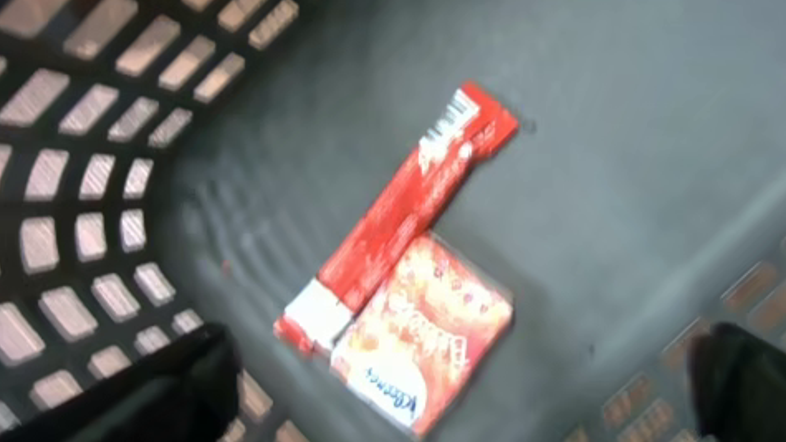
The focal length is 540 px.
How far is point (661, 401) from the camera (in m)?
0.221
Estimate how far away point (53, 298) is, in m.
0.203
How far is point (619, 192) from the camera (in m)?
0.258
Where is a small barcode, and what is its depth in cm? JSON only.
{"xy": [462, 110], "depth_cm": 26.2}
